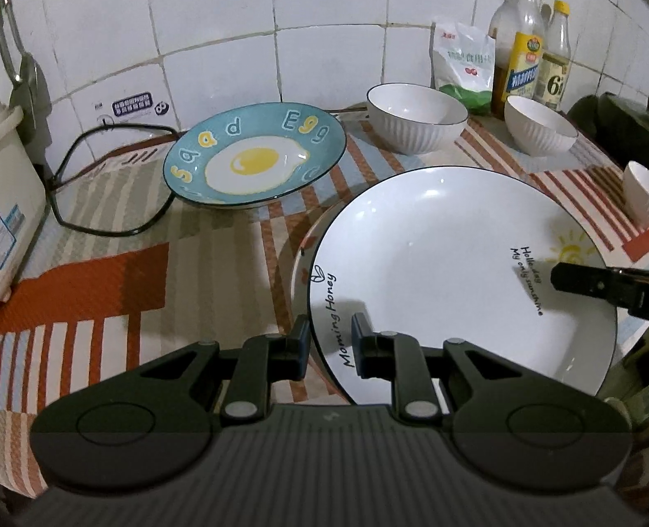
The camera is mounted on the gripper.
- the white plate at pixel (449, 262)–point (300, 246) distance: 11.8 centimetres
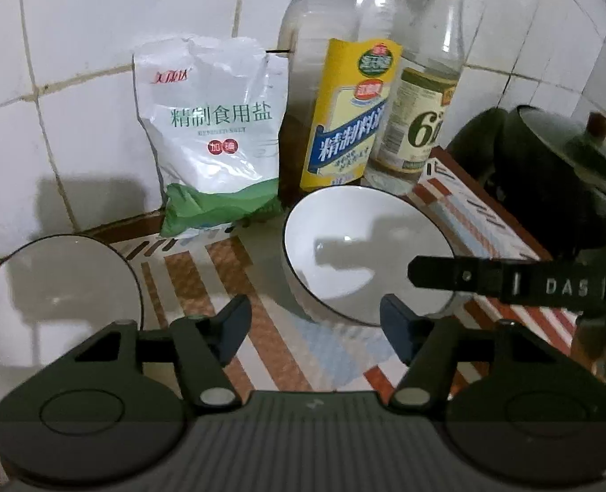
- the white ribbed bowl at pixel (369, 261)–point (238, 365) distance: 12.7 centimetres
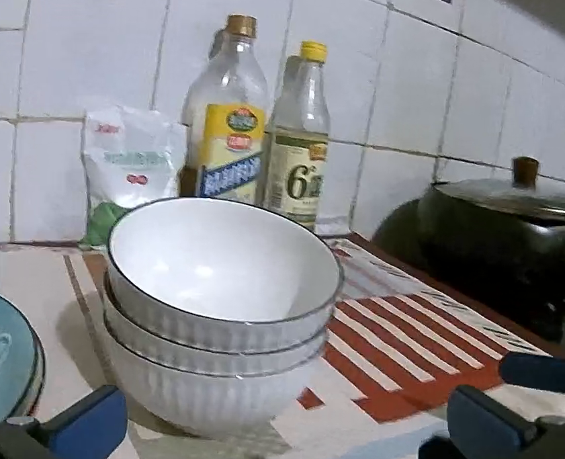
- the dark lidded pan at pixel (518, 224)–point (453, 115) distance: 28.6 centimetres
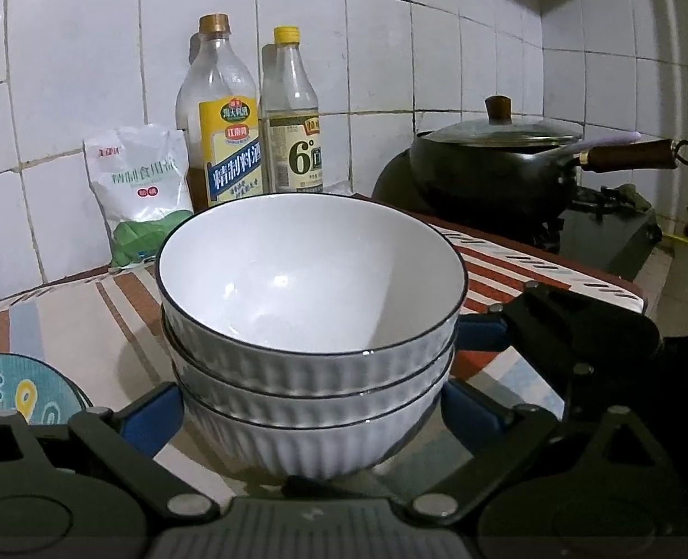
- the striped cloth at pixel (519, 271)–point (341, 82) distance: 37.2 centimetres
